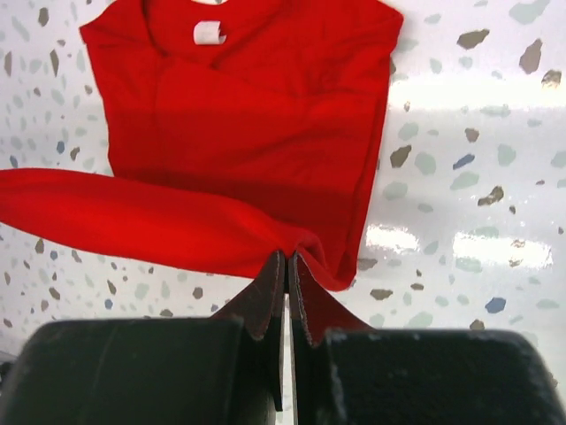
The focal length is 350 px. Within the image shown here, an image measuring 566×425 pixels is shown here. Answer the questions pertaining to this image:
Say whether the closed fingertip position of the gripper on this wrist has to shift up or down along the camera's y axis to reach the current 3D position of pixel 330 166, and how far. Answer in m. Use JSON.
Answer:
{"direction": "up", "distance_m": 0.061}

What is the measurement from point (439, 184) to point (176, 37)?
0.849 feet

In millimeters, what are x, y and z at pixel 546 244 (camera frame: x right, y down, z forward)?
(189, 20, 253)

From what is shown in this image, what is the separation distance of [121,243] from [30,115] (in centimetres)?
32.3

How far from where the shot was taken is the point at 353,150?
0.276 metres

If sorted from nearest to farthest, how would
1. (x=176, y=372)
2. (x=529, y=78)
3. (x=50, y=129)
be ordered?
(x=176, y=372)
(x=529, y=78)
(x=50, y=129)

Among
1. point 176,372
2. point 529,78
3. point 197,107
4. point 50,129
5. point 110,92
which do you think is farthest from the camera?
point 50,129

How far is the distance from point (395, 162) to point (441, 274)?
10.0 cm

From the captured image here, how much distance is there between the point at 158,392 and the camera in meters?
0.030

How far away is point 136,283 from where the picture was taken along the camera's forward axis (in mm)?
406

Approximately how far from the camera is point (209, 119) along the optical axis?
31.5 centimetres

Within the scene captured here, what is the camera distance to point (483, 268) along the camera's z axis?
27.2cm

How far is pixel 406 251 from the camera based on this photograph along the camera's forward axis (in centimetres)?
29.0

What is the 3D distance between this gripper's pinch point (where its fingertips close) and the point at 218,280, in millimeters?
231

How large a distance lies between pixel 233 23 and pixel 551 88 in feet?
0.791

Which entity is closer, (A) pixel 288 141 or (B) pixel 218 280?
(A) pixel 288 141

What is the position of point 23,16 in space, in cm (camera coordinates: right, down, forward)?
(-28.6, -21.6, 37.0)

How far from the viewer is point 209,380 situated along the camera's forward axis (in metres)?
0.031

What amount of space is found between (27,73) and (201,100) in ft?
0.771

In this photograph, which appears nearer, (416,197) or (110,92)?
(416,197)

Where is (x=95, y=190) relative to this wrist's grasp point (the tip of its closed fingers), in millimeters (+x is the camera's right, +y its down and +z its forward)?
(-116, -34, 59)

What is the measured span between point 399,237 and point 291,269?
19.3cm

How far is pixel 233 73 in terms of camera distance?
11.71 inches

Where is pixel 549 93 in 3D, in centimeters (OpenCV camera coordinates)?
(17.5, -8.4, 23.2)

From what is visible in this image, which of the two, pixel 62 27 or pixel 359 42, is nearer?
pixel 359 42

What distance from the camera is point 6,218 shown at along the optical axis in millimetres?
236

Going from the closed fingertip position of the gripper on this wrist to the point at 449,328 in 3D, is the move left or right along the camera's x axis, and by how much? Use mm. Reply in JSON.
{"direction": "right", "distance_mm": 17}
